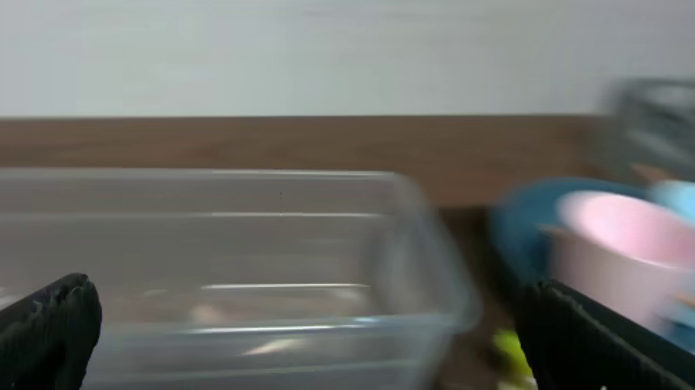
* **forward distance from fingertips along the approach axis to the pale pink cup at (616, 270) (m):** 0.138
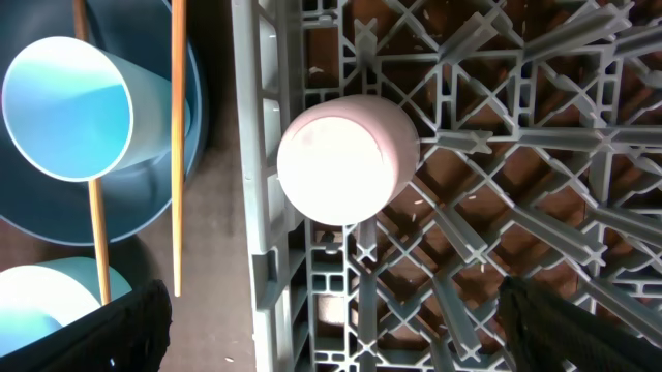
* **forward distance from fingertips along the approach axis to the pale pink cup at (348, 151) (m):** 0.066
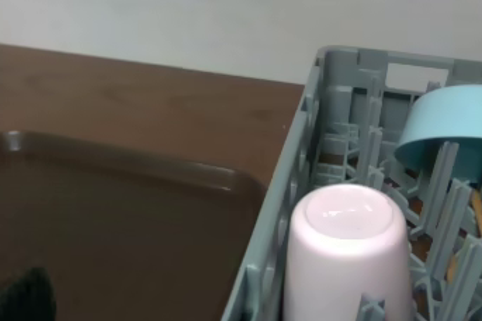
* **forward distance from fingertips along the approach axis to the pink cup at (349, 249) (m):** 0.096
